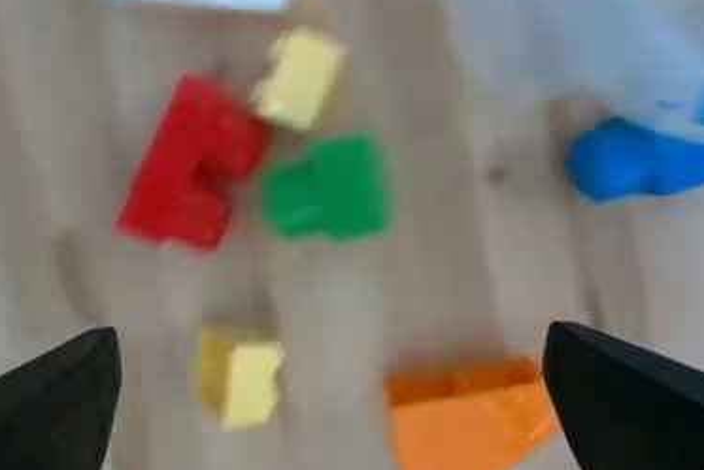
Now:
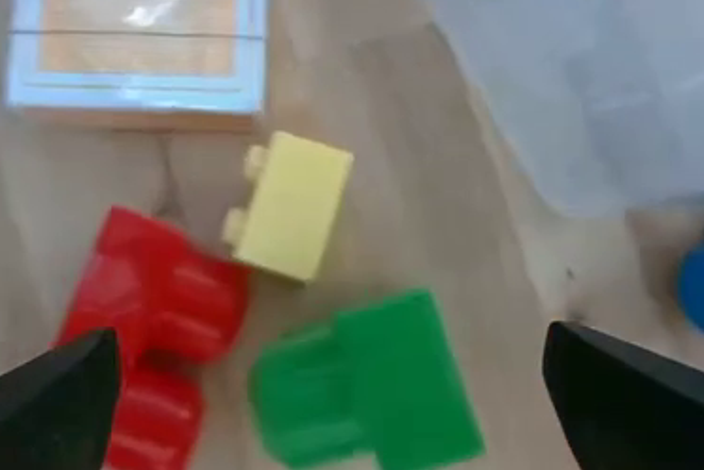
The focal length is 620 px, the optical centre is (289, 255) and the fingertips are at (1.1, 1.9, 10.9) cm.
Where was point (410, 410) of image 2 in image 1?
[346, 197]
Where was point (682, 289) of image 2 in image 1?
[570, 162]
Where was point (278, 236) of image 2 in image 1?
[287, 103]
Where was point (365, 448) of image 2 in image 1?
[324, 226]
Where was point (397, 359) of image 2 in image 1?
[343, 171]
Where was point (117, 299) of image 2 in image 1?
[184, 134]
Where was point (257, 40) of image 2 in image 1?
out of view
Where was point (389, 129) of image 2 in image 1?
[379, 27]
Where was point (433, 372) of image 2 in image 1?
[363, 180]
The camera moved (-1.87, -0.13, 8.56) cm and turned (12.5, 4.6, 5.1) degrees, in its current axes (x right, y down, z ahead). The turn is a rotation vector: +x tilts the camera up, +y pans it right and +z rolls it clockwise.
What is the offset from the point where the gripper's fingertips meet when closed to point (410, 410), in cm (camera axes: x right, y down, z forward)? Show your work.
Same point in image 1: (346, 197)
Lens distortion: small
With the camera's turn undone = (346, 197) rotated by (-12.5, -4.6, -5.1) degrees = (297, 330)
Shift in x = 297 - 410 = -113 px
Pixels from centre = 297 - 289 = 8 px
Depth = (focal length * move right - pixels from centre * move ahead) / shift = (620 * (-1.87) - 8 * 8.56) / (-113) = (-1159.4 - 68.48) / (-113) = -1227.88 / (-113) = 10.9 cm
Right of the camera = (x - centre x) * depth / focal length = (410 - 289) * 10.9 / 620 = 2.1 cm
Down from the camera = (y - centre y) * depth / focal length = (410 - 255) * 10.9 / 620 = 2.7 cm
Offset = (right, down, depth) - fingertips = (2.1, 2.7, 10.9) - (1.1, 1.9, 10.9) = (1.0, 0.8, 0.0) cm
Is that point where the fingertips would close? yes
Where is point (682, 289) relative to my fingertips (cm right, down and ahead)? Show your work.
Same point in image 1: (570, 162)
Lens distortion: small
With the camera's turn undone = (570, 162) rotated by (-12.5, -4.6, -5.1) degrees = (506, 277)
Shift in x = 506 - 682 = -176 px
Pixels from centre = 506 - 289 = 217 px
Depth = (focal length * move right - pixels from centre * move ahead) / shift = (620 * (-1.87) - 217 * 8.56) / (-176) = (-1159.4 - 1857.52) / (-176) = -3016.92 / (-176) = 17.1 cm
Right of the camera = (x - centre x) * depth / focal length = (682 - 289) * 17.1 / 620 = 10.8 cm
Down from the camera = (y - centre y) * depth / focal length = (289 - 255) * 17.1 / 620 = 0.9 cm
Offset = (right, down, depth) - fingertips = (10.8, 0.9, 17.1) - (1.1, 1.9, 10.9) = (9.7, -1.0, 6.2) cm
Is that point where the fingertips would close? no
